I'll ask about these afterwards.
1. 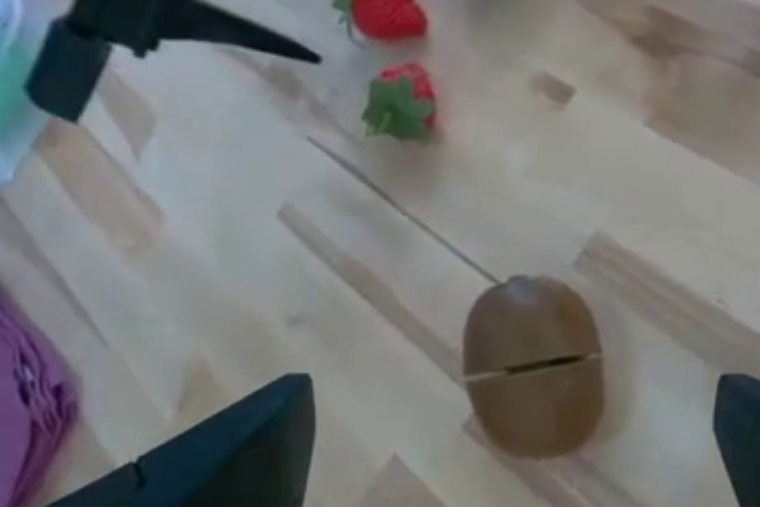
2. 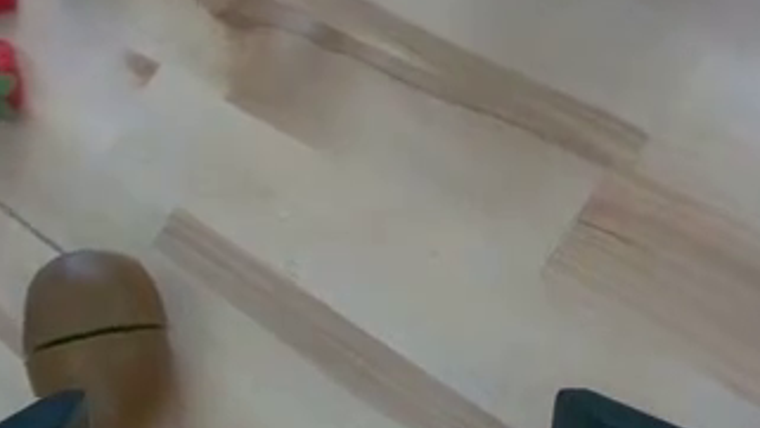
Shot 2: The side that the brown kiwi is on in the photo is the left.
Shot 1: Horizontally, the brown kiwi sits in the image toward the right.
